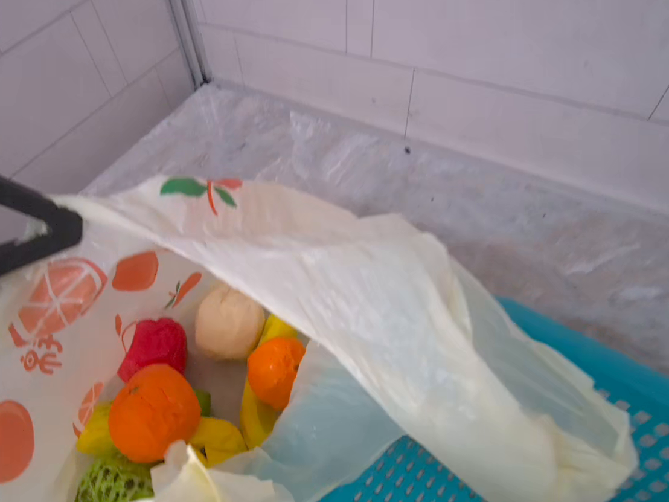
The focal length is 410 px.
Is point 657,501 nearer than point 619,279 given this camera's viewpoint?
Yes

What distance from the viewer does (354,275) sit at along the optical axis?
0.543ft

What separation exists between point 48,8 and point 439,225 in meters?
0.583

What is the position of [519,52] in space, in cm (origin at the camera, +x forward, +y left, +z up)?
(48.0, -17.6, 18.1)

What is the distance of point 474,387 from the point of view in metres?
0.154

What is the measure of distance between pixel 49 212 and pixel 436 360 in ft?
0.618

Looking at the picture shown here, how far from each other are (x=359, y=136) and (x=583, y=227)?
0.281m

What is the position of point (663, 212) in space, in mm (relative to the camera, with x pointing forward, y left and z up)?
(496, -324, 31)

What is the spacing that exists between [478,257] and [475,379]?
32.7 centimetres

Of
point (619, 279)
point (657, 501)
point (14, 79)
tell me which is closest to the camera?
point (657, 501)

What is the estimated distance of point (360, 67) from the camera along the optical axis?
1.927 ft

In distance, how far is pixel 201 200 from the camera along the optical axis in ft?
0.717

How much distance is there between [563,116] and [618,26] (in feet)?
0.266

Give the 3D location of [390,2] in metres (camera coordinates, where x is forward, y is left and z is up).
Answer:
(0.519, -0.055, 0.258)

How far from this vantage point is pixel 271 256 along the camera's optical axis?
0.551 ft

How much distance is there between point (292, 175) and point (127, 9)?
371mm

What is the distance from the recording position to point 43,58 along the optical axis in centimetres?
54.9

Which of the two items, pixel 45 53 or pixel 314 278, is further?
pixel 45 53

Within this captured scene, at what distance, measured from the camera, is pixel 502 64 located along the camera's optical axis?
1.624ft

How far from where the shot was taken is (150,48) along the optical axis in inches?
26.69

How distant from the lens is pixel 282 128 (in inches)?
25.02

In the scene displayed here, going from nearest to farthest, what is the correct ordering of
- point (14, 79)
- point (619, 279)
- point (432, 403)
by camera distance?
1. point (432, 403)
2. point (619, 279)
3. point (14, 79)
